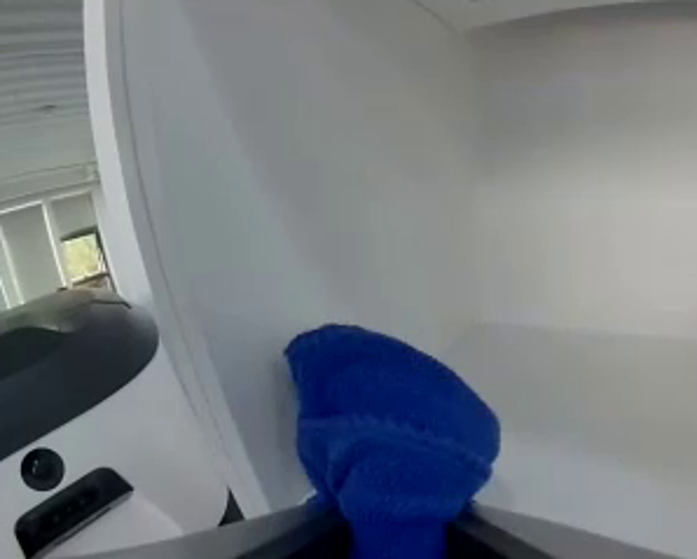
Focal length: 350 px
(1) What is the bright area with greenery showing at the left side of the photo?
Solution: It looks like a window with a view outside.
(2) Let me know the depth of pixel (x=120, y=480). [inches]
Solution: 15.6 inches
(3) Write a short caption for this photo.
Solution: Robot gripper holding a blue cloth inside a white compartment
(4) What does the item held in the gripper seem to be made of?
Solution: Soft, fuzzy fabric
